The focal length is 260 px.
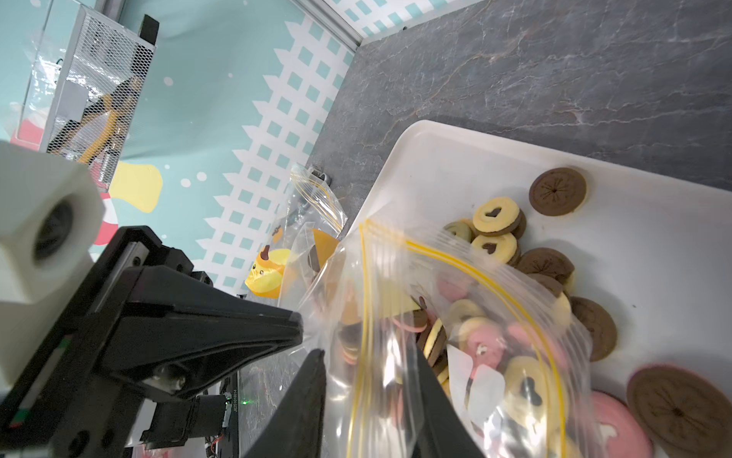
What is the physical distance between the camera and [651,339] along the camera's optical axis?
0.420 feet

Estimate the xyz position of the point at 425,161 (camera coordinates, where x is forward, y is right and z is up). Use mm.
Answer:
(288, 66, 71)

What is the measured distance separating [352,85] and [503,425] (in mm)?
561

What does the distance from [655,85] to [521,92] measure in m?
0.085

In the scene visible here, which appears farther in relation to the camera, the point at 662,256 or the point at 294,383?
the point at 662,256

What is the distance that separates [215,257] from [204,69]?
0.428m

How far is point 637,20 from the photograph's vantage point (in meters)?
0.172

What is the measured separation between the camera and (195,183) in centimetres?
61.1

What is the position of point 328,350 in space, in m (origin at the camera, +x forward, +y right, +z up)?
(0.125, -0.018, -0.054)

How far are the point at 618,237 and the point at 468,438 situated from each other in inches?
5.92

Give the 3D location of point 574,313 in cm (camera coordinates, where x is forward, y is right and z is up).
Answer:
(14.3, 11.2, -4.2)

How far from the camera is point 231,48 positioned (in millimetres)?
545

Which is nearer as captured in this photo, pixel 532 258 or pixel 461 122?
pixel 532 258

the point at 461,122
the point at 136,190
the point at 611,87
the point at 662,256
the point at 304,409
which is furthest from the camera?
the point at 136,190

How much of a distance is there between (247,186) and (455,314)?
0.634m

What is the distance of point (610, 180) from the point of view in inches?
6.14

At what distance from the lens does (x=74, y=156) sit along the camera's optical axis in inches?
15.63

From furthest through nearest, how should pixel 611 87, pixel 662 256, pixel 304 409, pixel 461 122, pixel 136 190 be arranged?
pixel 136 190
pixel 461 122
pixel 611 87
pixel 662 256
pixel 304 409

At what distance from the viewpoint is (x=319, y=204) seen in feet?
1.351

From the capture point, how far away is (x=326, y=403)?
0.346ft

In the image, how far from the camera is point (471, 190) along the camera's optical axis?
23.1 centimetres

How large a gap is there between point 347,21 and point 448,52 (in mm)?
394

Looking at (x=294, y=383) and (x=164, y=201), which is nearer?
(x=294, y=383)
